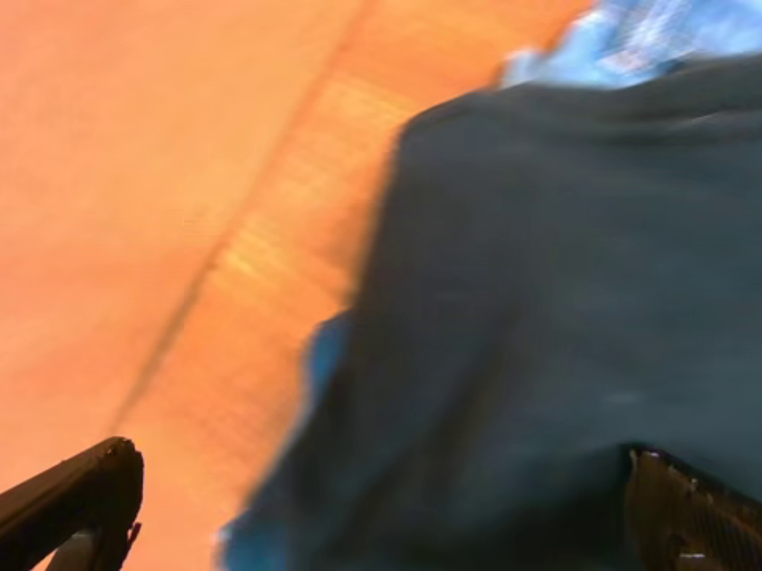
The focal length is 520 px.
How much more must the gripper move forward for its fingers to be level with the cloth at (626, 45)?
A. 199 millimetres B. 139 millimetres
B
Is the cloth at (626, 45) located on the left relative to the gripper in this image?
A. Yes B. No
B
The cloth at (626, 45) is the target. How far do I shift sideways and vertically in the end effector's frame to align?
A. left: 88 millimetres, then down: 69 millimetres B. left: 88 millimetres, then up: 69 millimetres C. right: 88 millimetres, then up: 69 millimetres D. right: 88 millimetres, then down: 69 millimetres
C
